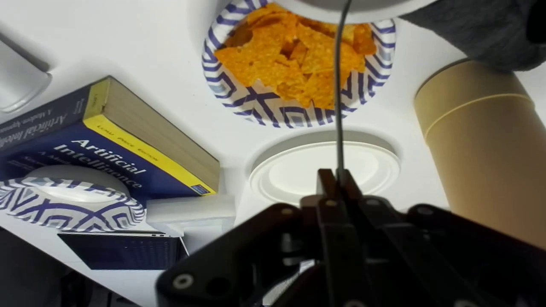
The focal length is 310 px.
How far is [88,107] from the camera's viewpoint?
28.2 centimetres

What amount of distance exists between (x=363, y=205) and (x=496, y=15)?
195 millimetres

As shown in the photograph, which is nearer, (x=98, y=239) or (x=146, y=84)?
(x=146, y=84)

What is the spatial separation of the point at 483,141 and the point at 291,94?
0.165 metres

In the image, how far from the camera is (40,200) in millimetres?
380

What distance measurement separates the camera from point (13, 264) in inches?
84.13

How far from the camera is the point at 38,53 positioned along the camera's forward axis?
0.264 metres

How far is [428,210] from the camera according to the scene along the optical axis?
0.120 metres

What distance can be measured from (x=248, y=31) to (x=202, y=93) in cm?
10.2

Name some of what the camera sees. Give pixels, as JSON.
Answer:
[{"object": "spoon", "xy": [338, 97]}]

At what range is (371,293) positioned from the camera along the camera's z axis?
0.239ft

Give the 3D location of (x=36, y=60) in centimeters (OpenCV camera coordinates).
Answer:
(-20.6, -8.1, 27.0)

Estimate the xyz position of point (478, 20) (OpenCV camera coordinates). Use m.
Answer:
(0.144, -0.095, 0.222)

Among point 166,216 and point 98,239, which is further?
point 98,239

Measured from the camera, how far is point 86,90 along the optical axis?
29.4 cm

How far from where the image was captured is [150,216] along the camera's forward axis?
0.399m

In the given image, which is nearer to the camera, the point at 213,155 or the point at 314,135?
the point at 314,135

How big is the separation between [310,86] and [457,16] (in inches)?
4.63
